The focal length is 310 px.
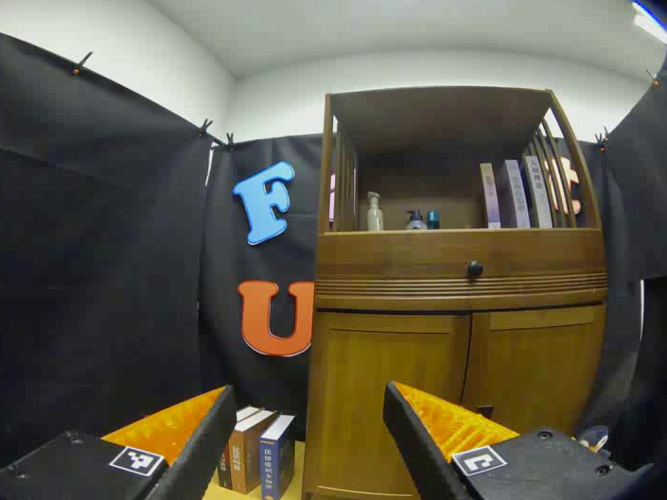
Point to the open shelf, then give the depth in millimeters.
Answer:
(434, 218), 782 millimeters

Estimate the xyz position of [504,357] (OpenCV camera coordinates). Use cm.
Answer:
(27.8, 19.4, 40.3)

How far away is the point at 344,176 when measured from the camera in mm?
716

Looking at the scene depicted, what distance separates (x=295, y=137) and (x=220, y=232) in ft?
1.705

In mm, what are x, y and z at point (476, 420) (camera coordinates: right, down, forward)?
(59, 78, 95)

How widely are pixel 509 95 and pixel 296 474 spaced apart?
121.2 centimetres

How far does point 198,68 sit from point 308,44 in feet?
2.777

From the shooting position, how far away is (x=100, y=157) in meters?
0.688

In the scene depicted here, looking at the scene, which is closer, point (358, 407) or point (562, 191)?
point (358, 407)

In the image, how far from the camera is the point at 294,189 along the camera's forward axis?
3.459 feet

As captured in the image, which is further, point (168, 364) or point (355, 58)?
point (355, 58)

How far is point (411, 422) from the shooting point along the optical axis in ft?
0.336

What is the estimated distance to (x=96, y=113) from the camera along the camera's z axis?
2.139 feet

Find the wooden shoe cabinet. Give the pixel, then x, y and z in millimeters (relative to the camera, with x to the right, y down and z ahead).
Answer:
(463, 289), at (204, 69, 440)

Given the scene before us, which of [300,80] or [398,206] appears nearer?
[398,206]

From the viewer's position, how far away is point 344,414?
462 millimetres

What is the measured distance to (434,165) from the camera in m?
0.844

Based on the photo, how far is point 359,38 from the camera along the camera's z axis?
172.7 centimetres

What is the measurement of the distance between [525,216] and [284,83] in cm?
198.3
